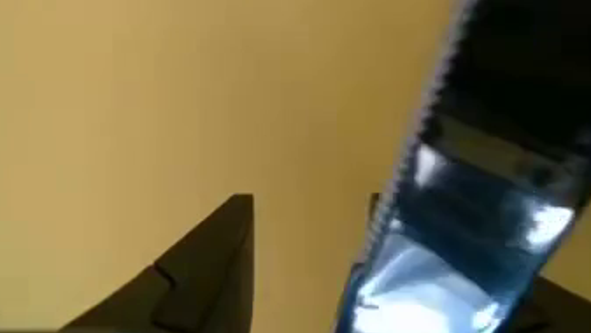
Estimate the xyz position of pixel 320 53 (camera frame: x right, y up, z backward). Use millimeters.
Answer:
(5, 25, -126)

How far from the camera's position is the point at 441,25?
11.1 centimetres

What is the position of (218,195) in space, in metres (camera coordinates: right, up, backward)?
(-0.021, -0.008, -0.154)

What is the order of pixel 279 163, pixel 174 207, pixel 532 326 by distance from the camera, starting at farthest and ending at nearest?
pixel 174 207, pixel 279 163, pixel 532 326

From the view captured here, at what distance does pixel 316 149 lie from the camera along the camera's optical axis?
13.4cm

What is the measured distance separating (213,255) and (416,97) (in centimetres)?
6.0

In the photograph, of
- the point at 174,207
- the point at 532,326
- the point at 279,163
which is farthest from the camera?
the point at 174,207

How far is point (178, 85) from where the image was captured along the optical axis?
153 mm

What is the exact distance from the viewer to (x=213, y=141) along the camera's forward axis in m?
0.15

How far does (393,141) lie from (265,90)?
3.4cm

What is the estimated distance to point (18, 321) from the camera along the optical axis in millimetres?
202

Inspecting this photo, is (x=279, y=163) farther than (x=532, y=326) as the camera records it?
Yes

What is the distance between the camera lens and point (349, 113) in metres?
0.13

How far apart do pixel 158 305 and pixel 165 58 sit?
10.2cm

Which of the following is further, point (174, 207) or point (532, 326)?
point (174, 207)

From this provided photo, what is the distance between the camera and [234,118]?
14.5cm

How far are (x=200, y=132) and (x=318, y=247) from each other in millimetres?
44

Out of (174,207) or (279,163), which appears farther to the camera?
(174,207)

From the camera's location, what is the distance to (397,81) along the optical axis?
119 millimetres

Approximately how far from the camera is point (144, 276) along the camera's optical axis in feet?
0.24

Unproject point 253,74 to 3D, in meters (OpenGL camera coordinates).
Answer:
(-0.010, 0.023, -0.138)
